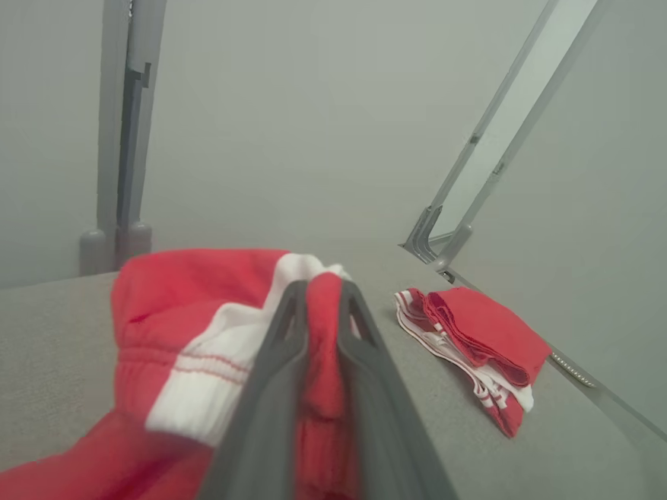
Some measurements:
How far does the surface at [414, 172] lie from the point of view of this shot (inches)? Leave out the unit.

42.1

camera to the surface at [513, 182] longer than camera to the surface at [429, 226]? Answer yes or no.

no

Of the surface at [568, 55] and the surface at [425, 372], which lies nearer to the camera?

surface at [425, 372]

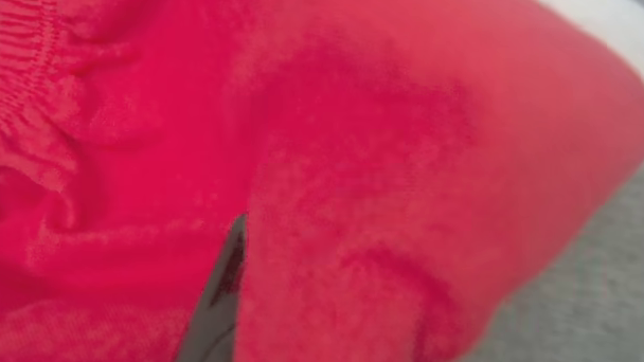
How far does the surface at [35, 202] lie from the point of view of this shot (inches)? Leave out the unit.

5.1

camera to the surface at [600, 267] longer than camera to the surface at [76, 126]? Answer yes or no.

no

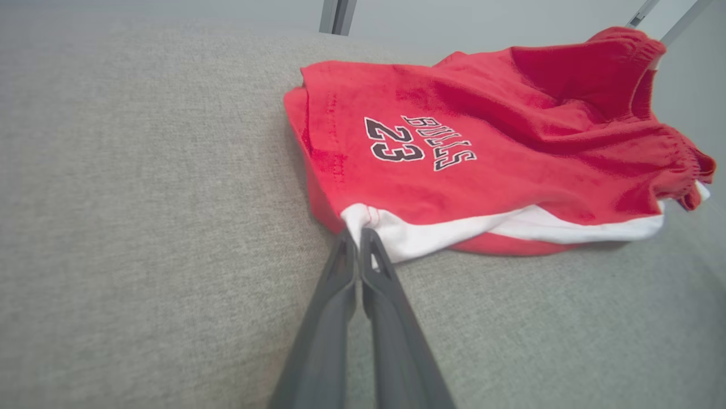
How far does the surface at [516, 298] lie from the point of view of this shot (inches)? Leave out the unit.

5.2

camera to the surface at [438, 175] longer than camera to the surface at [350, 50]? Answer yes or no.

no

